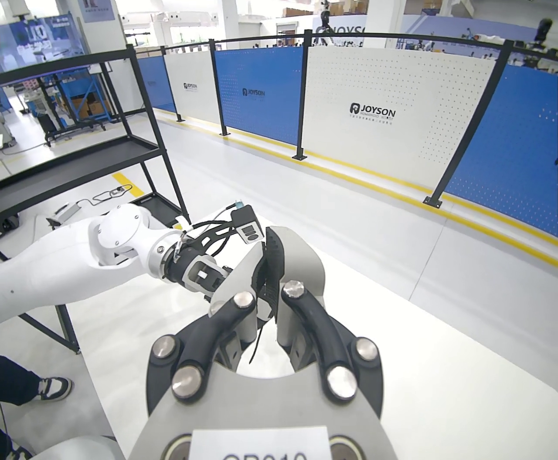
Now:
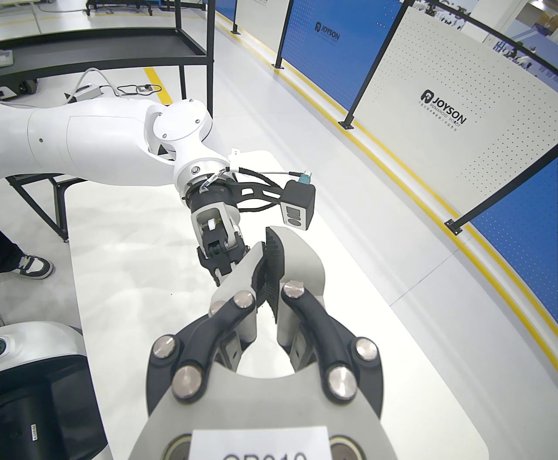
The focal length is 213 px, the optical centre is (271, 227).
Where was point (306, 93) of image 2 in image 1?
[257, 144]
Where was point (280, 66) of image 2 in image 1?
[226, 133]
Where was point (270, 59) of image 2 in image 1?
[217, 130]
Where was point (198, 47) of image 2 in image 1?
[149, 143]
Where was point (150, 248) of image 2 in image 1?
[154, 326]
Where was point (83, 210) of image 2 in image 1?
[84, 314]
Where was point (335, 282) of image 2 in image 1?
[336, 290]
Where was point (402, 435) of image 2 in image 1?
[459, 411]
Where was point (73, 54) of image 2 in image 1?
[43, 184]
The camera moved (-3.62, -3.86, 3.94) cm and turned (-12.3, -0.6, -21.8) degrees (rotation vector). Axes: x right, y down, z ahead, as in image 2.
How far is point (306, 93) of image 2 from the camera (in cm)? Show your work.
Match in image 1: (257, 144)
Lens distortion: small
Corrected for the turn = (257, 144) rotated by (12.3, 0.6, 21.8) degrees = (303, 88)
Parallax in y = 88 − 93 = -5 px, too small to triangulate
Depth ≈ 208.7 cm
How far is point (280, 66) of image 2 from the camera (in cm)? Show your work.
Match in image 1: (226, 133)
Lens distortion: too large to triangulate
Depth ≈ 226.2 cm
